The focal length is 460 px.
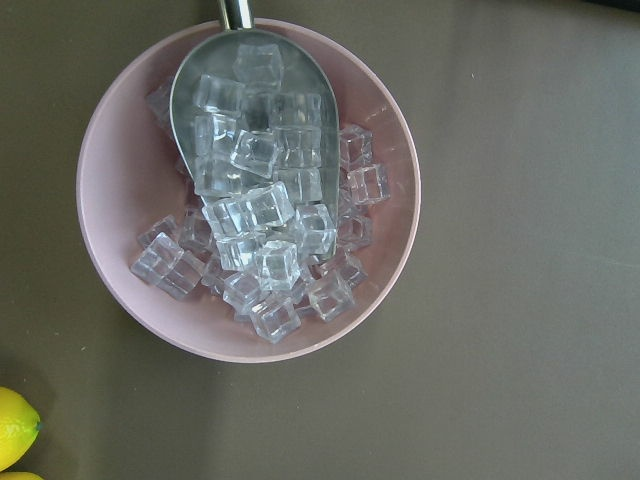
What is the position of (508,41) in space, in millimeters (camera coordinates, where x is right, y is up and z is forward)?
(146, 154, 361)

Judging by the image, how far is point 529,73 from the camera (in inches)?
14.28

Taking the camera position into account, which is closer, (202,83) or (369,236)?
(202,83)

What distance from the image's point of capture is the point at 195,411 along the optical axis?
0.37m

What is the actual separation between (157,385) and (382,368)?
0.18 metres

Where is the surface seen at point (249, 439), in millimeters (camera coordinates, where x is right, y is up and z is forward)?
(-58, -163, 375)

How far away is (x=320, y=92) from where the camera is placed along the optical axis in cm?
26.9

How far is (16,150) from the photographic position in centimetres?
35.8

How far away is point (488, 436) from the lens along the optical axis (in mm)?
379

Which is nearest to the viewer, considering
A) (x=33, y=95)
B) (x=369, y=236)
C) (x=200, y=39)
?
(x=200, y=39)

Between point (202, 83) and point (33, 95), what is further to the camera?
point (33, 95)

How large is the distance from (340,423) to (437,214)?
18.6 cm

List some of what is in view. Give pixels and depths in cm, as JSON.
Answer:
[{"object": "pink ice bowl", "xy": [115, 190], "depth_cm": 29.4}]

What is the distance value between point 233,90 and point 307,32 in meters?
0.05

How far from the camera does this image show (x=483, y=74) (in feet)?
1.19

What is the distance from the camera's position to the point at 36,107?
1.168ft

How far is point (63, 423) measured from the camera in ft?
1.22

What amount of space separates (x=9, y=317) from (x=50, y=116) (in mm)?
162
